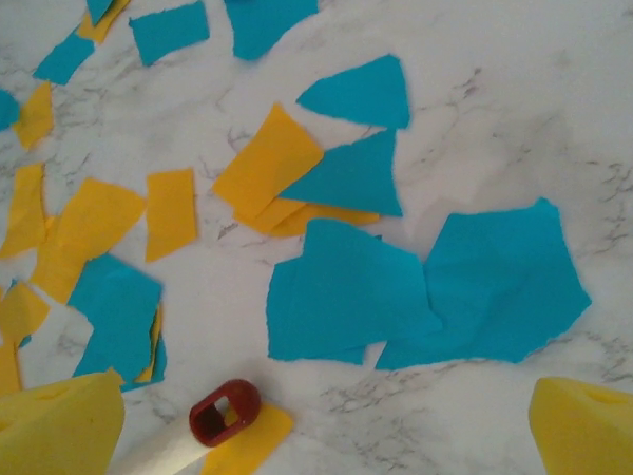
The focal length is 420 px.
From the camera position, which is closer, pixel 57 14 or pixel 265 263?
pixel 265 263

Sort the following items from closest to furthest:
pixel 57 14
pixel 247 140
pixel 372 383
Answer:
pixel 372 383 < pixel 247 140 < pixel 57 14

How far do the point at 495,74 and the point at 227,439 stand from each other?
219 mm

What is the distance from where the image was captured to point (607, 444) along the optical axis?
6.9 centimetres

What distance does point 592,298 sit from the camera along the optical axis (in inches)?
6.38

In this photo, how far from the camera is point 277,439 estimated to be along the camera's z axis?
0.204 meters

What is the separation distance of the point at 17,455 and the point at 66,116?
0.334m

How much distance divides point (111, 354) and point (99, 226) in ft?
0.291

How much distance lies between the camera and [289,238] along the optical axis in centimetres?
22.4

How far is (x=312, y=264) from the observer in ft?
0.696

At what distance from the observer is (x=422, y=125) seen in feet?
0.678

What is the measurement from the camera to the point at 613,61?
0.579 feet

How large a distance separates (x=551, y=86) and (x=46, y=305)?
0.338 m

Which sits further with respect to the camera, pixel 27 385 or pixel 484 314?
pixel 27 385

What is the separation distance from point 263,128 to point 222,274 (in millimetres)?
89

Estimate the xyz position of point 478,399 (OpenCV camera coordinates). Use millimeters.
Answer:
(67, 67, 171)

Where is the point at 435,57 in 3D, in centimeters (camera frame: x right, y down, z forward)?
(6.1, -9.3, 21.1)

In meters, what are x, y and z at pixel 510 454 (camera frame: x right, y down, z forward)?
(0.077, 0.086, 0.163)

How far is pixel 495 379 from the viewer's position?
0.170 meters

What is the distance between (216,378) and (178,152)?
0.145 metres

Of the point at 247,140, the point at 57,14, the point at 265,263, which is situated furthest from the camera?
the point at 57,14

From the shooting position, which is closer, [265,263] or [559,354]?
[559,354]

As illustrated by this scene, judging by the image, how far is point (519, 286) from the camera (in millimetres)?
172
